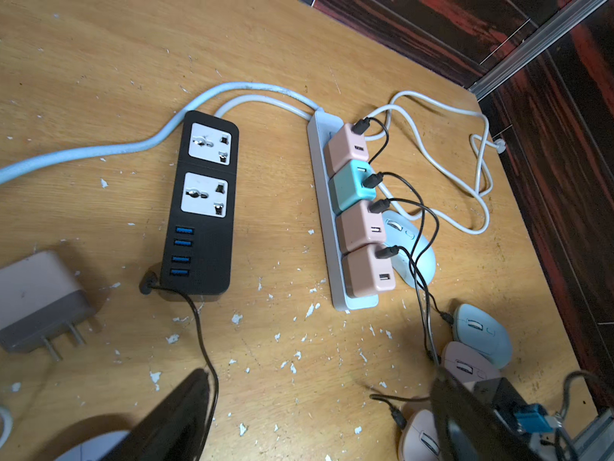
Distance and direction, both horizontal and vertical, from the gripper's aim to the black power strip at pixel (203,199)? 92 millimetres to the left and 14 millimetres up.
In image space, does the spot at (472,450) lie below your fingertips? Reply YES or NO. YES.
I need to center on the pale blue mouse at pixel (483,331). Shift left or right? Right.
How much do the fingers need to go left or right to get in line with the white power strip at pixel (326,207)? 14 millimetres to the right.
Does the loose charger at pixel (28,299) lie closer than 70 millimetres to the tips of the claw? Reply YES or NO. NO.
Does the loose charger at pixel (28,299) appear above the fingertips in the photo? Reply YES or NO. YES.
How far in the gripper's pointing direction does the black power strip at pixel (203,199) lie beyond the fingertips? 142 millimetres.
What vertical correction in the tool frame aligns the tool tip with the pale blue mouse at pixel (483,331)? 171 millimetres down.
